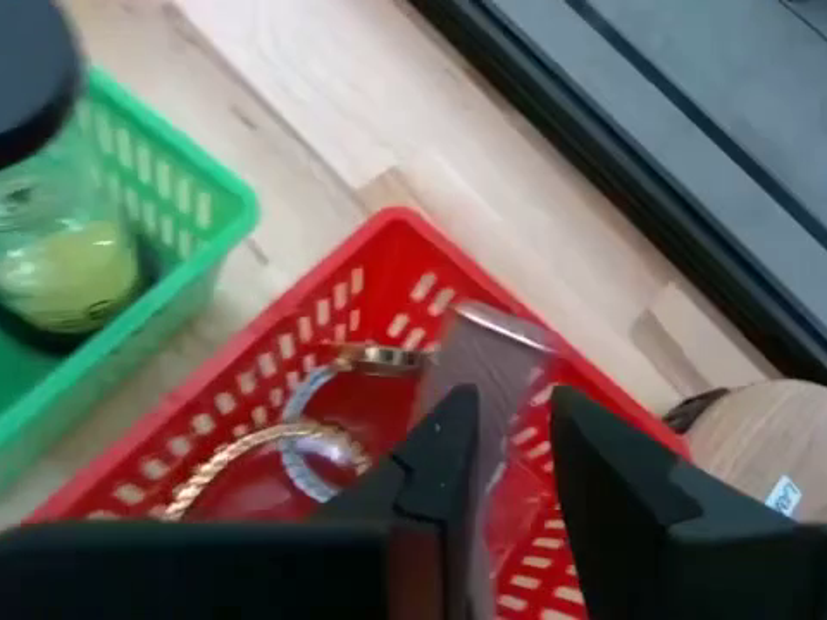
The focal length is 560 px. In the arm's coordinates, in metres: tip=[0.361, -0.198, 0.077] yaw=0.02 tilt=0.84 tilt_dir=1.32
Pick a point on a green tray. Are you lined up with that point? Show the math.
Green tray: at (183, 195)
Going straight down, the gripper lands at: (415, 479)
Offset right in the picture ≈ -0.080 m
Offset up in the picture ≈ 0.067 m
Picture right, in the arm's axes = (cos(yaw), sin(yaw)) = (cos(0.02), sin(0.02)) = (1.000, 0.020)
Picture up, in the arm's axes = (-sin(yaw), cos(yaw)) = (-0.020, 1.000)
Move = offset right * picture right + offset up * picture up = -0.080 * (1.000, 0.020) + 0.067 * (-0.020, 1.000) = (-0.081, 0.065) m
Target = tip + move = (0.361, -0.198) + (-0.081, 0.065) = (0.280, -0.133) m
Length of the move = sqrt((-0.081)^2 + 0.065^2) = 0.104 m
Lined up (within 0.02 m)? 0.104 >= 0.02, so no
